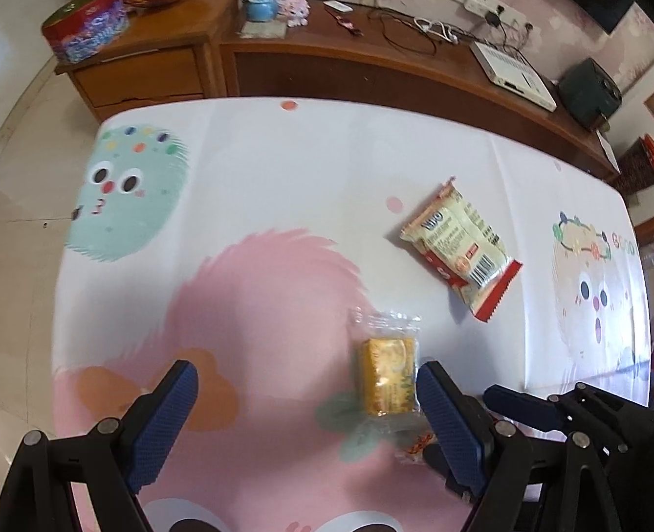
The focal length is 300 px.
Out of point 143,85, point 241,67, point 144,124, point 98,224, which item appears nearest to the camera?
point 98,224

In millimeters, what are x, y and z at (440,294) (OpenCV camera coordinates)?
(73, 18, 183)

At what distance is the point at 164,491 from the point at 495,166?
1.142 ft

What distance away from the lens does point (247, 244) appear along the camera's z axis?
17.4 centimetres

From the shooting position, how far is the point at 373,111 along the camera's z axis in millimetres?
220

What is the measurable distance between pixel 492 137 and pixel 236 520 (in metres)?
0.36

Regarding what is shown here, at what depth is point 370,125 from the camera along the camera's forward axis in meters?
0.21

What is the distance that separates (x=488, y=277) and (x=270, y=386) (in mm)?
147

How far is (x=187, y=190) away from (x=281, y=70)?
80.2 cm

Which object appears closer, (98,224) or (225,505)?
(225,505)

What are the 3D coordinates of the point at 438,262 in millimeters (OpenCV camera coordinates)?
(68, -3, 176)

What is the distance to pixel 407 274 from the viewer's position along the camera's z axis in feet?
0.60

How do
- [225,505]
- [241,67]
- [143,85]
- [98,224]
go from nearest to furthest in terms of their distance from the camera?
[225,505] → [98,224] → [143,85] → [241,67]

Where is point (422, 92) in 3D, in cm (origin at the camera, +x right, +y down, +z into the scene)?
(30.7, -54.8, 80.3)

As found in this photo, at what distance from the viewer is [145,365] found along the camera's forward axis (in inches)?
5.70

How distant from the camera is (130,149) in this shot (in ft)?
0.60

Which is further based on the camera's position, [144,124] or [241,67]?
[241,67]

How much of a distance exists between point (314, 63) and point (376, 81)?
0.19 metres

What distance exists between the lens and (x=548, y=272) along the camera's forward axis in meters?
0.20

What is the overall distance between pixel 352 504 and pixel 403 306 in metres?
0.13

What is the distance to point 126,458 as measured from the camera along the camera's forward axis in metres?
0.05

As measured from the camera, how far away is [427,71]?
0.72m

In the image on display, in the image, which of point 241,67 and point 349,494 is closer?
point 349,494
